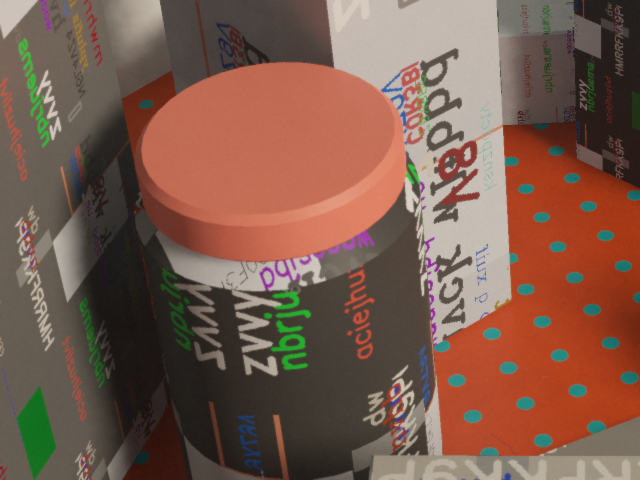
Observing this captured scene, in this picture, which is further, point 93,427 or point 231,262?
point 93,427

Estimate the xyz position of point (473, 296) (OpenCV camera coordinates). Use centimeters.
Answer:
(4.8, 1.8, 60.8)

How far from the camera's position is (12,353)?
50.3 cm

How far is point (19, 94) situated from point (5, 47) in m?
0.015

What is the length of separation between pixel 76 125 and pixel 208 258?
0.189 ft

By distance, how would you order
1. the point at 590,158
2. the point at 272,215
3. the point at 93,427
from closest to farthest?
the point at 272,215 < the point at 93,427 < the point at 590,158

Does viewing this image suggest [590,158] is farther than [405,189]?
Yes

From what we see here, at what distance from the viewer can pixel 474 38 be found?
0.553 meters

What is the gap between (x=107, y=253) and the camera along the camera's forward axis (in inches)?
21.41

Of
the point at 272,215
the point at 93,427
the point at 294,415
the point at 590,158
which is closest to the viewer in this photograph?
the point at 272,215

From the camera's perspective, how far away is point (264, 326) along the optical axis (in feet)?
1.605

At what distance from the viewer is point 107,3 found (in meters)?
0.706

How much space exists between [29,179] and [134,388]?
0.100 meters

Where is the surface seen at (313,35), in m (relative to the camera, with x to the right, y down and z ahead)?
(-0.002, -0.055, 0.527)

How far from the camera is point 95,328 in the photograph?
54.5 centimetres

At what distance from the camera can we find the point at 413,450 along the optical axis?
53.7 cm

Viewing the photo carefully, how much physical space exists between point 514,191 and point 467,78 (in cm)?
11.3

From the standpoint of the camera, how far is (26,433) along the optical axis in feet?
1.696

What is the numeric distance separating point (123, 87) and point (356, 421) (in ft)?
0.828

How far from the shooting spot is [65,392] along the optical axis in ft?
1.752

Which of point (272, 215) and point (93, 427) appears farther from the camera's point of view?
point (93, 427)

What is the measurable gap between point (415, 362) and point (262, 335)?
0.168ft

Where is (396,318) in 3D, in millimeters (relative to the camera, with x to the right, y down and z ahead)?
(20, 20, 505)
